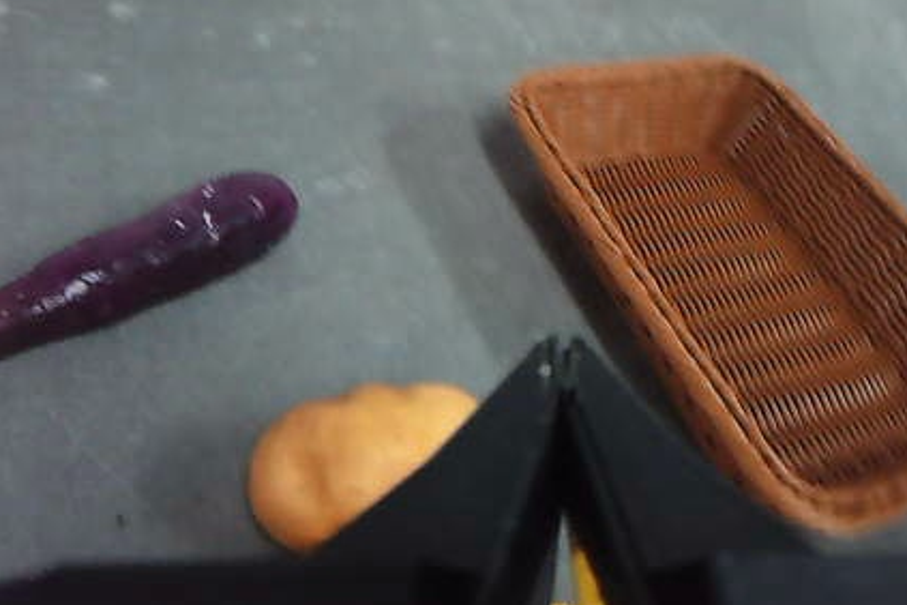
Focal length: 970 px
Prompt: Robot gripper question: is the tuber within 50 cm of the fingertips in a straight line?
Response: yes

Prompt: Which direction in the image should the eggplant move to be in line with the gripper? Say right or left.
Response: right

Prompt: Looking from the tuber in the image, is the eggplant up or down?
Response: up

